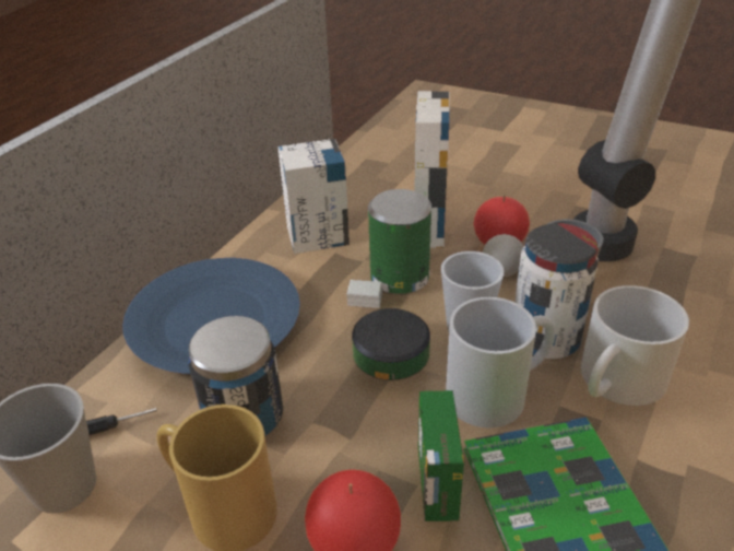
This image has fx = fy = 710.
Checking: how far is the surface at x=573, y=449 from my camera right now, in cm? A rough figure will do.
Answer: 66
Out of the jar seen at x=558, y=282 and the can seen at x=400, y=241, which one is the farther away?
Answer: can
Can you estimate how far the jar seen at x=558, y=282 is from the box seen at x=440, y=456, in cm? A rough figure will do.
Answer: 23
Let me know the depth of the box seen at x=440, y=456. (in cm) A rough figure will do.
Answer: 58
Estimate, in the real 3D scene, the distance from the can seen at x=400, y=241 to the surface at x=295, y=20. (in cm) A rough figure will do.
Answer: 69
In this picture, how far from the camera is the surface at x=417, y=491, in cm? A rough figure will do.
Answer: 65
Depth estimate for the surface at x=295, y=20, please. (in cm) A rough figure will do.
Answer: 132
